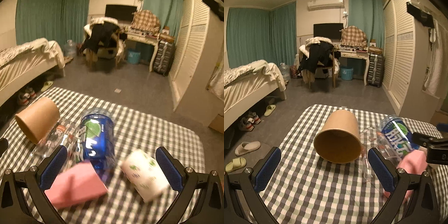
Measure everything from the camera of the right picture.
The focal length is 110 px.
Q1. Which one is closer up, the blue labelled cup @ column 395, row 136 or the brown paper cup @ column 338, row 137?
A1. the blue labelled cup

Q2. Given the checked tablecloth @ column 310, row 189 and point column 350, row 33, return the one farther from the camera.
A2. point column 350, row 33

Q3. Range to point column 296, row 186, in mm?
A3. 141 mm

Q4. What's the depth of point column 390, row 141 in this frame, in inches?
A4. 7.9 in

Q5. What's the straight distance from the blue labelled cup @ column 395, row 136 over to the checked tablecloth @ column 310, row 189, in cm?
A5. 19.4 cm

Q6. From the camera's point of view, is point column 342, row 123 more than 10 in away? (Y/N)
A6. N

